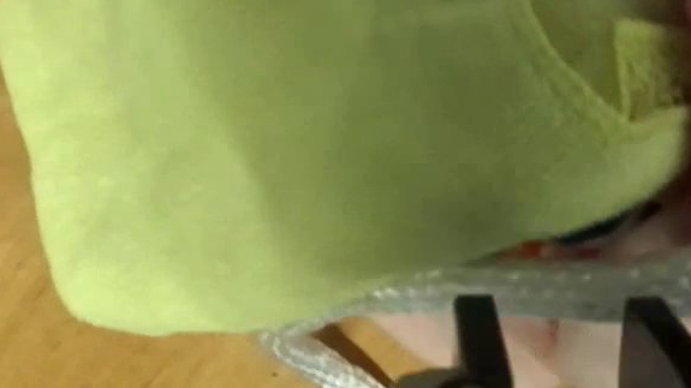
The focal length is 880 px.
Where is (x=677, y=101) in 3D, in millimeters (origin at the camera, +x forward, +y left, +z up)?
(166, -64, 18)

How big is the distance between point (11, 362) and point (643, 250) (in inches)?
9.88

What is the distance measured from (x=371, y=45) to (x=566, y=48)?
0.132 feet

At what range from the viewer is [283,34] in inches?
7.80

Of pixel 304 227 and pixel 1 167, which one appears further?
pixel 1 167

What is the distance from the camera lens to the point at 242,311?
0.206 m

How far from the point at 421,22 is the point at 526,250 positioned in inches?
2.03

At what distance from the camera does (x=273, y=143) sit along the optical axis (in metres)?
0.193

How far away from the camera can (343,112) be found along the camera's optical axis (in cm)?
18.4

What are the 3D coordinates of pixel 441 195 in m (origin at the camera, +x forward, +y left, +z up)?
(0.171, -0.019, 0.000)

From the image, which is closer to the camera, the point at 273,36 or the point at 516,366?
the point at 273,36

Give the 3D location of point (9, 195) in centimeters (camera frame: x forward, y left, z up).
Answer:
(31.4, 11.6, -0.1)

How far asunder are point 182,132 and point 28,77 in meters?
0.071

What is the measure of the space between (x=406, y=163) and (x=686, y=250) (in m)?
0.058

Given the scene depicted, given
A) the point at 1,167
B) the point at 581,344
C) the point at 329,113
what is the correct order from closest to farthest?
the point at 329,113
the point at 581,344
the point at 1,167

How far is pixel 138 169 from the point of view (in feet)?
0.735

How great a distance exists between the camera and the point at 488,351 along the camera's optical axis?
14.2 centimetres

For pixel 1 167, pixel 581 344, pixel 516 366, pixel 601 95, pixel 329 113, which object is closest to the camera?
pixel 601 95

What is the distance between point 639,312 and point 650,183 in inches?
1.01

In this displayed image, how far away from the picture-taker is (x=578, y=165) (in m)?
0.160

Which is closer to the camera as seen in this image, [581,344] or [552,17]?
[552,17]

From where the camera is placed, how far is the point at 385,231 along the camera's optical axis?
178mm

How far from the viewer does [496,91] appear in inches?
6.53
